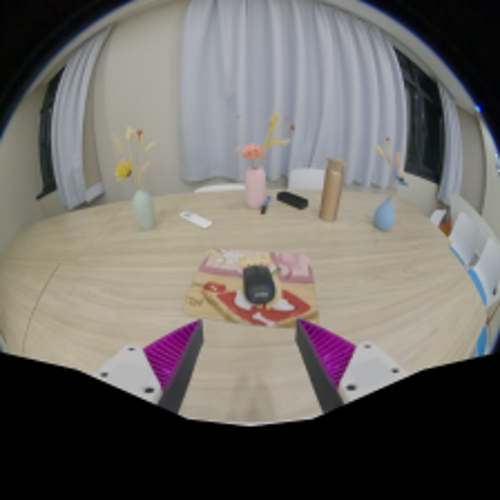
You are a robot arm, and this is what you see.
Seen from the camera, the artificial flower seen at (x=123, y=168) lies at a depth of 44 cm.
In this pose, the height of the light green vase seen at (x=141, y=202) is 13 cm.
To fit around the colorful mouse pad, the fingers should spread 25 cm.
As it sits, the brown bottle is 21 cm tall.
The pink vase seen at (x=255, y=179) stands 14 cm high.
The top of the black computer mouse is 4 cm above the work surface.
